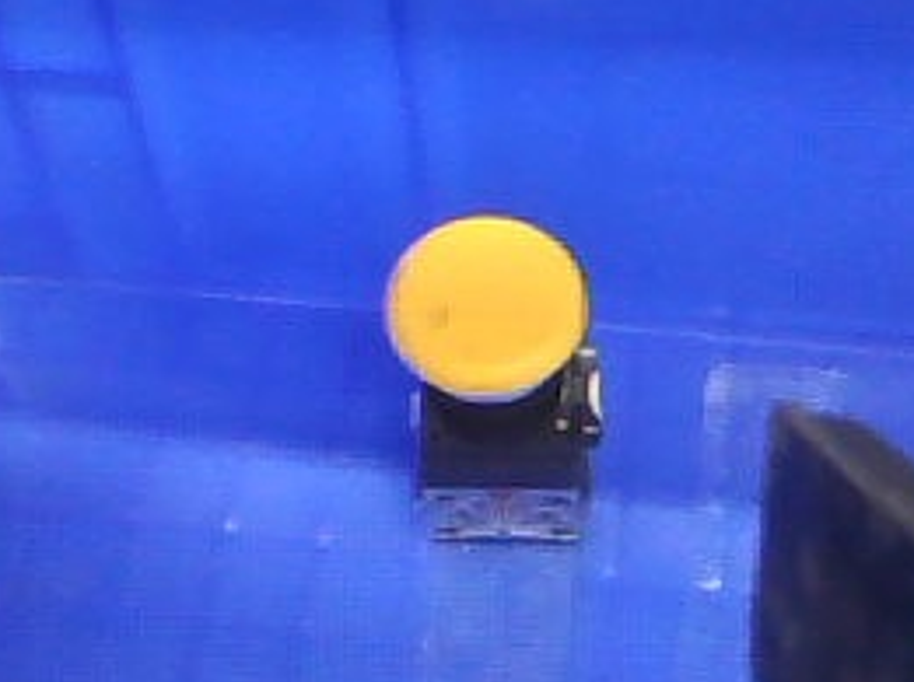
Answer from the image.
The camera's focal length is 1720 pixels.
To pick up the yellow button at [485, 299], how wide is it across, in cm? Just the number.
3.8
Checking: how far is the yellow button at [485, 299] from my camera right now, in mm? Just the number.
328
